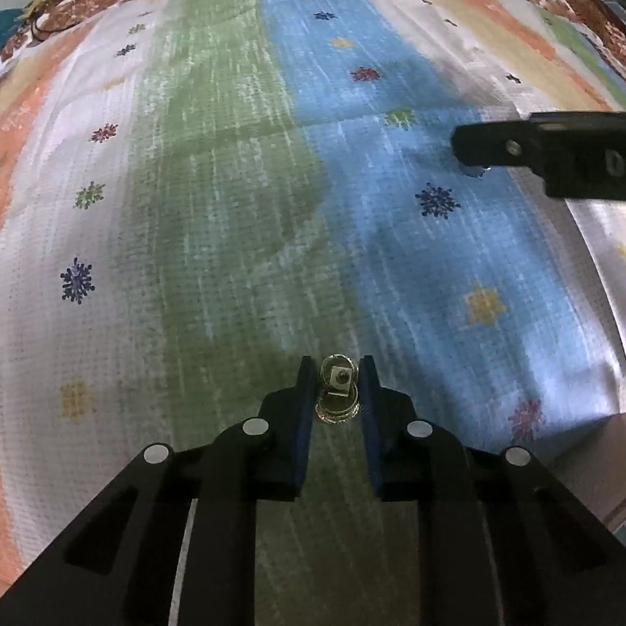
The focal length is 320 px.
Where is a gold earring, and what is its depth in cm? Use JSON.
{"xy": [337, 395], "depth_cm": 11.7}
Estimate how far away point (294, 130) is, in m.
0.166
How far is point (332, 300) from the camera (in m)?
0.134
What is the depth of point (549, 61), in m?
0.276
